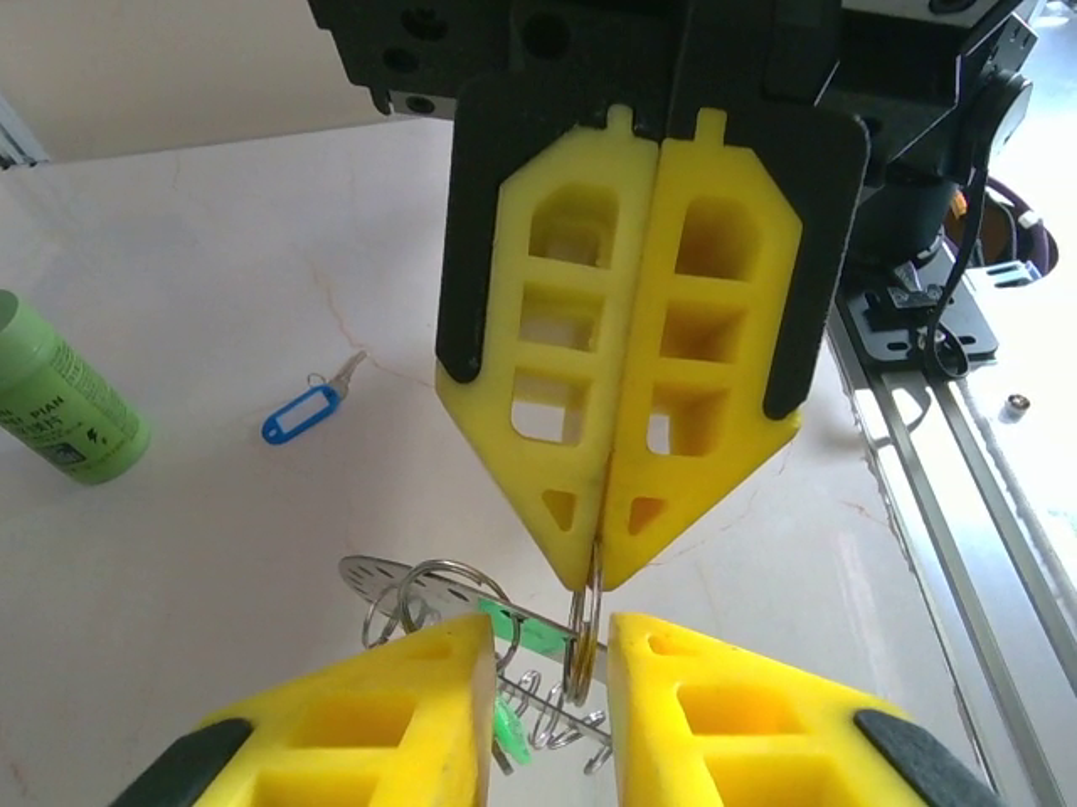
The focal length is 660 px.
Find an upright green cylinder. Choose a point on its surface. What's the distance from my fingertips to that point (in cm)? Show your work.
Where the fingertips would meet: pixel (550, 648), depth ≈ 9.4 cm
Upright green cylinder: pixel (58, 411), depth ≈ 33.4 cm
Forward = object depth - fingertip depth = 33.4 - 9.4 = 24.0 cm
Right of the fingertips ≈ -24.7 cm
Down from the fingertips ≈ -3.1 cm
Straight-line distance = √(forward² + right² + down²) = √(24.0² + (-24.7)² + (-3.1)²) = 34.6 cm
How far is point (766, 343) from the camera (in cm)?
8.6
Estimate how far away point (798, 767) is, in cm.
5.8
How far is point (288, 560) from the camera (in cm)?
33.1
